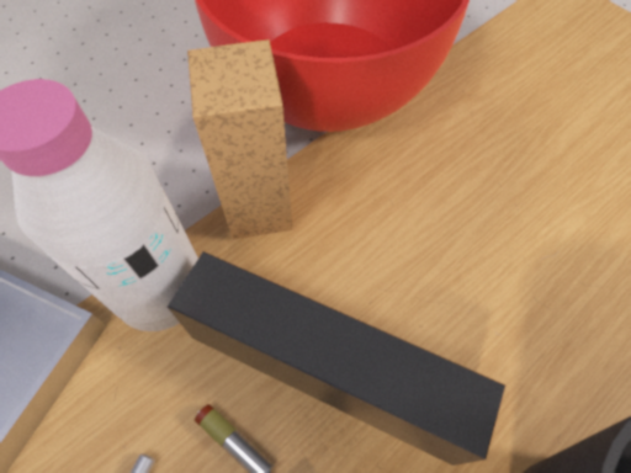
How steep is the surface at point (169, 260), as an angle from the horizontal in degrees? around 90°
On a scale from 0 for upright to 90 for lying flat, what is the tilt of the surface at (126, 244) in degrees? around 0°
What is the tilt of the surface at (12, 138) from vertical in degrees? around 90°
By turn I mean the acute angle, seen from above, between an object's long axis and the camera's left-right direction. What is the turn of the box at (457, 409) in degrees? around 25°
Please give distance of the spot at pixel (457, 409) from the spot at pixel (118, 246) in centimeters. around 14.9 cm
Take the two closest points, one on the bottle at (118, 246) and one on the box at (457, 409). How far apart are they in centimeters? around 0.7 cm
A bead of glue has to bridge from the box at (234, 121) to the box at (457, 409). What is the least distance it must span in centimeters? around 3.3 cm
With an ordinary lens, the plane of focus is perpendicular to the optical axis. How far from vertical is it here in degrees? around 62°
